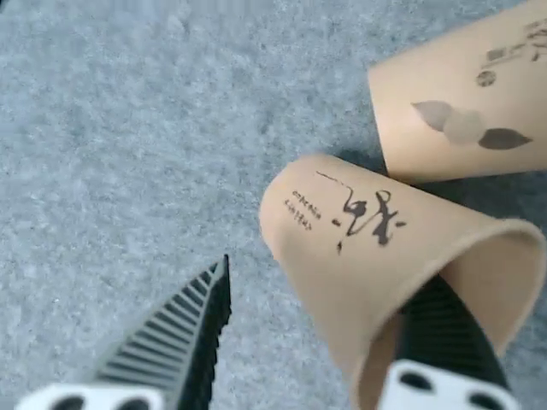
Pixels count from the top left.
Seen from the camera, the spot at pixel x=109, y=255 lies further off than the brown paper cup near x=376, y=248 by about 15cm.
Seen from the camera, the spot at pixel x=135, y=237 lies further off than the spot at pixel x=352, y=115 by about 5cm.
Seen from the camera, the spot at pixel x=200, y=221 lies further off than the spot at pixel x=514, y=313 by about 10cm.
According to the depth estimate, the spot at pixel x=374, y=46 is 19cm from the camera.
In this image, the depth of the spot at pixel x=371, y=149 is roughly 20cm.
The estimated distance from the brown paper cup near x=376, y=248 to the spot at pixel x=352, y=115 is 10cm.
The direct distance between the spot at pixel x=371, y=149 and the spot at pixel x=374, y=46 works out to 5cm.
